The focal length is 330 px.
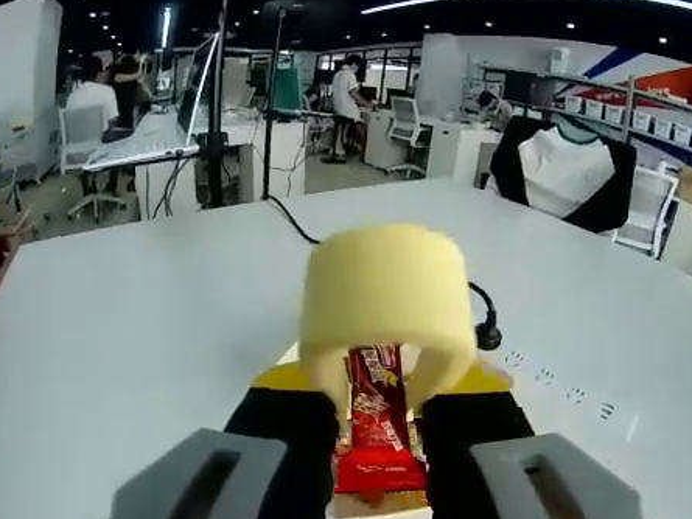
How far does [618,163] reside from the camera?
2.094ft

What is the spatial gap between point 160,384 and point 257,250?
279 millimetres

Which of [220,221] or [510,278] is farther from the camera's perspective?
[220,221]

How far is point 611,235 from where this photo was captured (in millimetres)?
641

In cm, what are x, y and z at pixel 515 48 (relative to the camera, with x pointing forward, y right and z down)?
(390.6, 268.5, -332.3)

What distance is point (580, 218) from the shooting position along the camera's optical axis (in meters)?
0.718

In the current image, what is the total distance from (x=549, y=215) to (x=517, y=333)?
61.5cm

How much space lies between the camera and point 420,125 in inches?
129.65

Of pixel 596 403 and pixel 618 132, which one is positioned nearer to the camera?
pixel 596 403

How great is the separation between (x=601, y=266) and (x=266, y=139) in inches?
68.47

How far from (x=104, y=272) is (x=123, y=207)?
254.2 cm

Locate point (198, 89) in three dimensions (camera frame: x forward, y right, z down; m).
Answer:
(0.543, -0.308, -0.326)

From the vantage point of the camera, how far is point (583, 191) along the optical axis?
719 millimetres

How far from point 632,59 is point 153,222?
545.0 centimetres

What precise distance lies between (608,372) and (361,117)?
4.253 metres

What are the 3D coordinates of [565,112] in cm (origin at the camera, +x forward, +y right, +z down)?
(350.5, 308.8, -199.8)

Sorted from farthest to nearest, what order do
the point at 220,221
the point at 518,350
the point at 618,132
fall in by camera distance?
the point at 618,132 → the point at 220,221 → the point at 518,350

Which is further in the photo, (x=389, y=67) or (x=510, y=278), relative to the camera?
(x=389, y=67)

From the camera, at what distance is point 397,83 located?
5064 millimetres

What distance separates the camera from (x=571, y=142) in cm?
75.2

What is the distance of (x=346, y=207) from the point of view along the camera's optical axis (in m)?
0.697

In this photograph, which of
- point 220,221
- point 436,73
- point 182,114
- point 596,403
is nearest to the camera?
point 596,403

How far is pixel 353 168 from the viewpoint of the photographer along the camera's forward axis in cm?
410.0
